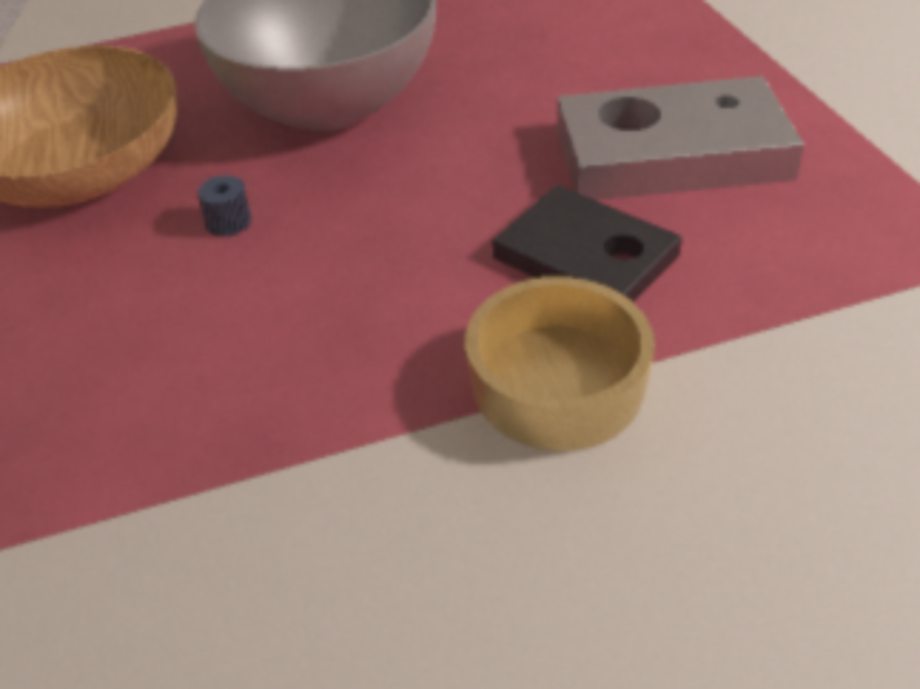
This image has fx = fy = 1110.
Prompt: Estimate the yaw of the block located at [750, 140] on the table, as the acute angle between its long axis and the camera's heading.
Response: ~86°

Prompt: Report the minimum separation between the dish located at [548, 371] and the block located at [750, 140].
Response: ~8.1 centimeters

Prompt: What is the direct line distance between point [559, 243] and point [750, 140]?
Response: ~10.5 centimeters

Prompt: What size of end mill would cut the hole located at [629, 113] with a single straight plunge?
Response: ~2.9 centimeters

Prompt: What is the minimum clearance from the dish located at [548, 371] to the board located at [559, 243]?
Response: ~1.2 centimeters

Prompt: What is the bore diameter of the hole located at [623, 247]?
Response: ~1.7 centimeters

